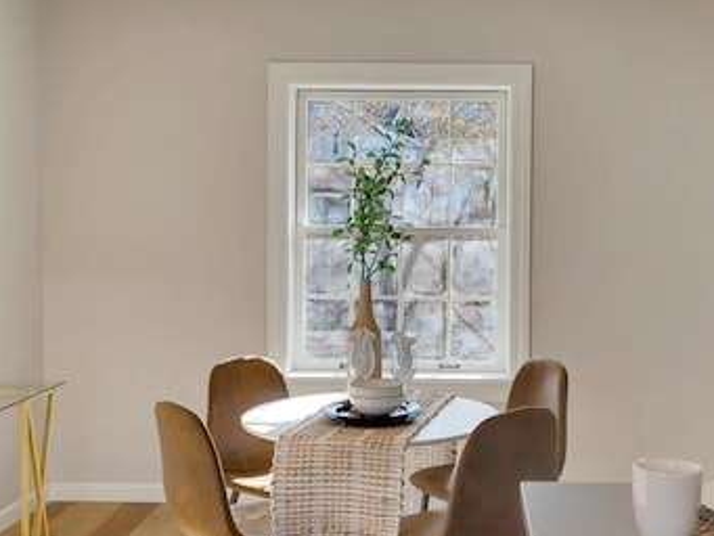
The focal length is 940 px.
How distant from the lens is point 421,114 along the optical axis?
173 inches

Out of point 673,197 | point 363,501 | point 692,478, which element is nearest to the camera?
point 692,478

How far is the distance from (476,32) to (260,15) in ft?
3.25

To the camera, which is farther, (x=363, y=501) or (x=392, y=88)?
(x=392, y=88)

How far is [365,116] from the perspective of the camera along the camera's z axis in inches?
174

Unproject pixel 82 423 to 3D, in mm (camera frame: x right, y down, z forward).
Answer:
(-1256, 718, 4583)

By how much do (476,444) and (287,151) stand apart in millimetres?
2224

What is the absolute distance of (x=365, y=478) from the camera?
2.67 metres

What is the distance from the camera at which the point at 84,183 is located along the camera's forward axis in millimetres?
4498

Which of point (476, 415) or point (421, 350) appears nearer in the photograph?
point (476, 415)

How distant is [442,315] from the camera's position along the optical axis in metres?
4.44

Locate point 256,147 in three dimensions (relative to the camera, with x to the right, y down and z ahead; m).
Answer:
(-0.46, -0.55, 4.40)

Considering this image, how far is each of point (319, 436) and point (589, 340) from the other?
190cm

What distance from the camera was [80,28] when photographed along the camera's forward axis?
4.46 metres

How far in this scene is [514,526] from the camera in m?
2.57

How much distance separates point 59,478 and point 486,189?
2401 millimetres

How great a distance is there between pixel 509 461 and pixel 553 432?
15 centimetres

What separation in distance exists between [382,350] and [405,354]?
1.02 ft

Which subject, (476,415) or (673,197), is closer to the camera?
(476,415)

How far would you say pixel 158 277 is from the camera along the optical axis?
448cm

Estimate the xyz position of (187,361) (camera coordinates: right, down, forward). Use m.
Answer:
(-0.77, 0.43, 4.49)

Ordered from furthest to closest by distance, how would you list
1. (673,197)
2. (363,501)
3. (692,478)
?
(673,197), (363,501), (692,478)

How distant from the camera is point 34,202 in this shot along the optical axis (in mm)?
4467
